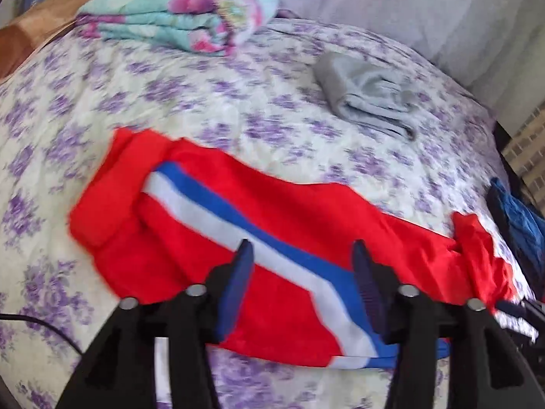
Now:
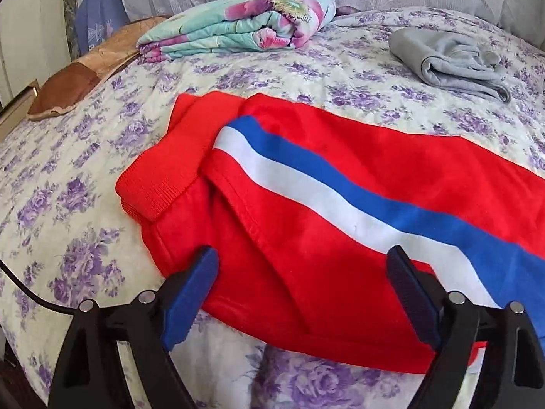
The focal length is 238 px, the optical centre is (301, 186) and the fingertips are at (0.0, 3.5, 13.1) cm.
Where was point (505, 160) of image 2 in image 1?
[382, 212]
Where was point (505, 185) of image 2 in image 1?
[380, 234]
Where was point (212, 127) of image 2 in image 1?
[144, 167]
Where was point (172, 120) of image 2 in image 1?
[110, 155]
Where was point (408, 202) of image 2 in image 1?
[296, 244]
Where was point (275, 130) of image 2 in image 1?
[194, 176]
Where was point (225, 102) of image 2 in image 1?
[155, 144]
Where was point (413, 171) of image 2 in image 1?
[303, 218]
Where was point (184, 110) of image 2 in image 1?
[121, 147]
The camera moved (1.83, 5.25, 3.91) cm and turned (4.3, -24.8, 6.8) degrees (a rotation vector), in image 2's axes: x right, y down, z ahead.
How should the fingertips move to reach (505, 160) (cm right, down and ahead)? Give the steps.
Same point in image 1: (382, 212)
Lens distortion: too large to triangulate
Depth by eye ≈ 16.5 cm
Right of the camera ≈ 19.5 cm
Down from the camera ≈ -2.5 cm
Offset = (right, down, depth) - fingertips = (19.5, -2.5, 16.5) - (0.0, 3.5, 13.1) = (19.5, -6.0, 3.4) cm
Between the fingers? no
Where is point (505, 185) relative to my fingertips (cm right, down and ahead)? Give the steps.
Same point in image 1: (380, 234)
Lens distortion: significant, but it mostly cancels in the depth
With the camera's turn undone = (380, 234) rotated by (-4.3, 24.8, -6.8) degrees = (537, 251)
Disparity in y = 251 - 185 = 66 px
Pixels from centre = 251 - 186 = 65 px
Depth = (focal length × move down - pixels from centre × move ahead) / disparity = (238 × 5.25 - 65 × 3.91) / 66 = (1249.5 - 254.15) / 66 = 995.35 / 66 = 15.1 cm
Right of the camera ≈ 17.8 cm
Down from the camera ≈ -0.1 cm
Offset = (right, down, depth) - fingertips = (17.8, -0.1, 15.1) - (0.0, 3.5, 13.1) = (17.8, -3.6, 2.0) cm
Between the fingers? no
